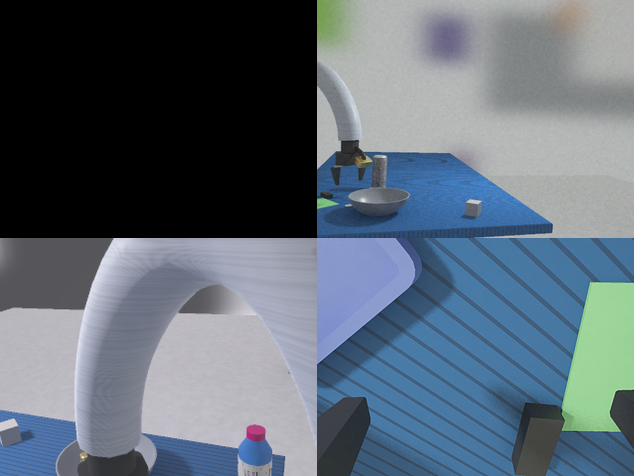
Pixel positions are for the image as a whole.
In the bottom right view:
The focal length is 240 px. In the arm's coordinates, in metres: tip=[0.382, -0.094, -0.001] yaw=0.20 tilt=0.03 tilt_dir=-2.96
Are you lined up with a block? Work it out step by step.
Block: pixel (536, 438)
Going straight down, the gripper lands at: (480, 338)
Error right in the picture: about 0.035 m
Error up in the picture: about -0.062 m
Picture right, in the arm's axes = (cos(yaw), sin(yaw)) = (cos(0.20), sin(0.20)) = (0.980, 0.199)
Picture up, in the arm's axes = (-sin(yaw), cos(yaw)) = (-0.199, 0.980)
Move = error right * picture right + error up * picture up = 0.035 * (0.980, 0.199) + (-0.062) * (-0.199, 0.980) = (0.047, -0.054) m
Target = tip + move = (0.382, -0.094) + (0.047, -0.054) = (0.429, -0.148) m
Distance to move = sqrt(0.047^2 + (-0.054)^2) = 0.072 m
Lined up (within 0.02 m)? 0.072 >= 0.02, so no
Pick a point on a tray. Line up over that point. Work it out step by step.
Tray: pixel (336, 278)
Going straight down, the gripper lands at: (480, 338)
Error right in the picture: about -0.073 m
Error up in the picture: about 0.036 m
Picture right, in the arm's axes = (cos(yaw), sin(yaw)) = (cos(0.20), sin(0.20)) = (0.980, 0.199)
Picture up, in the arm's axes = (-sin(yaw), cos(yaw)) = (-0.199, 0.980)
Move = error right * picture right + error up * picture up = -0.073 * (0.980, 0.199) + 0.036 * (-0.199, 0.980) = (-0.079, 0.021) m
Target = tip + move = (0.382, -0.094) + (-0.079, 0.021) = (0.303, -0.073) m
Distance to move = sqrt((-0.079)^2 + 0.021^2) = 0.082 m
Lined up before the move (within 0.02 m)? 0.082 >= 0.02, so no
